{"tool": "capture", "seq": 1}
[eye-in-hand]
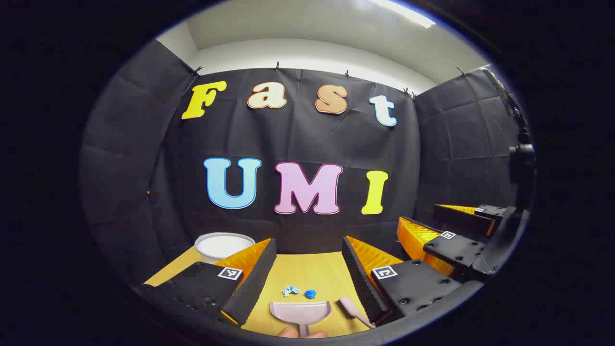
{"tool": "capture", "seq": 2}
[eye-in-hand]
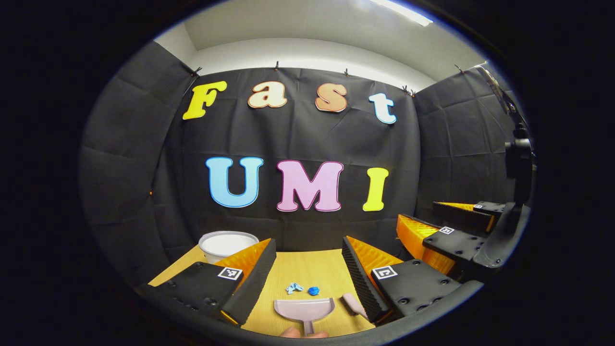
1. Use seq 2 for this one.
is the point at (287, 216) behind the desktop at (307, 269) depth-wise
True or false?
True.
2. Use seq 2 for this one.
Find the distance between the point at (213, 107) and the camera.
Approx. 73.9 centimetres.
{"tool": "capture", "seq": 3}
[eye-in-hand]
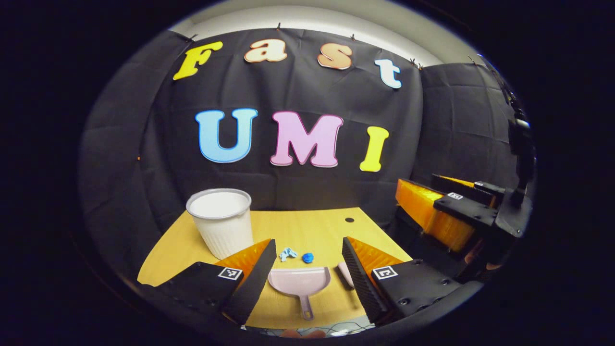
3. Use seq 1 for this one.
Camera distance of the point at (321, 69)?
Approx. 82.8 centimetres.
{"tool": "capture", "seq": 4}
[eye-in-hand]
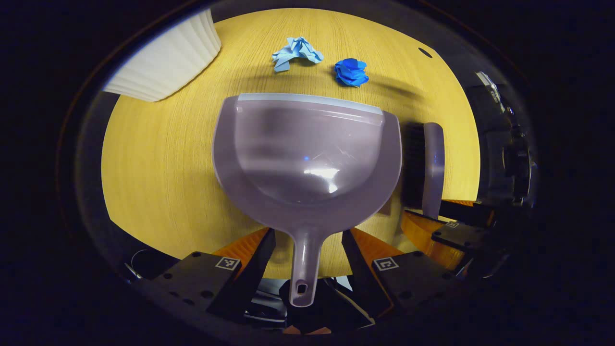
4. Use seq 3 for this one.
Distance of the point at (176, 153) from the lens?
Approx. 62.2 centimetres.
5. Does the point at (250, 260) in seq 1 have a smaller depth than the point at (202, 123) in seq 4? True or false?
True.
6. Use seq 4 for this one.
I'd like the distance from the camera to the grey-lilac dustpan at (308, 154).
Approx. 15.9 centimetres.
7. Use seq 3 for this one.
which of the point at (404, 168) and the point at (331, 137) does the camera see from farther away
The point at (404, 168).
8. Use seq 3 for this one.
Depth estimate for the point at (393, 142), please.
Approx. 78.8 centimetres.
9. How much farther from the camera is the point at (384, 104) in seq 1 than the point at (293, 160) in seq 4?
69.4 centimetres.
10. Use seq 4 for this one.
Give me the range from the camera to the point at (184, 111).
Approx. 15.8 centimetres.
